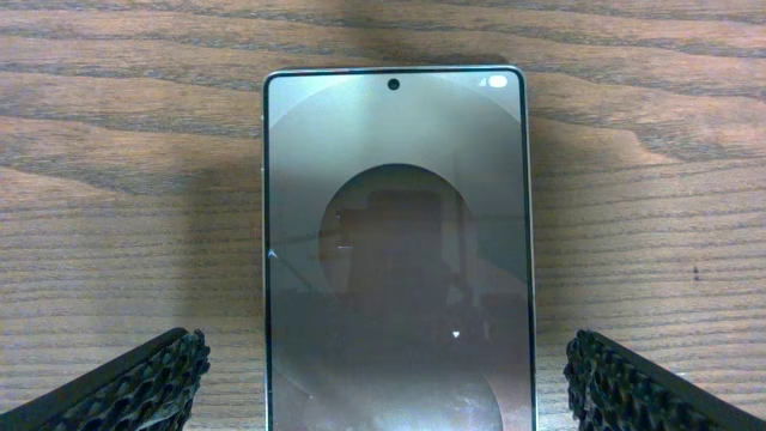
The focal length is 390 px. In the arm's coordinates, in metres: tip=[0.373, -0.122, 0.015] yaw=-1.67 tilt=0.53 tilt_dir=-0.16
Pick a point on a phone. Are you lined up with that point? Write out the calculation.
Phone: pixel (400, 273)
Spot straight below the gripper: (380, 339)
Error right in the picture ≈ 0.005 m
Error up in the picture ≈ 0.019 m
Picture right, in the arm's axes = (cos(yaw), sin(yaw)) = (cos(-1.67), sin(-1.67)) = (-0.099, -0.995)
Picture up, in the arm's axes = (-sin(yaw), cos(yaw)) = (0.995, -0.099)
Move = error right * picture right + error up * picture up = 0.005 * (-0.099, -0.995) + 0.019 * (0.995, -0.099) = (0.018, -0.007) m
Goal = tip + move = (0.373, -0.122) + (0.018, -0.007) = (0.391, -0.129) m
Distance to move = sqrt(0.018^2 + (-0.007)^2) = 0.019 m
Lined up (within 0.02 m)? 0.019 < 0.02, so yes
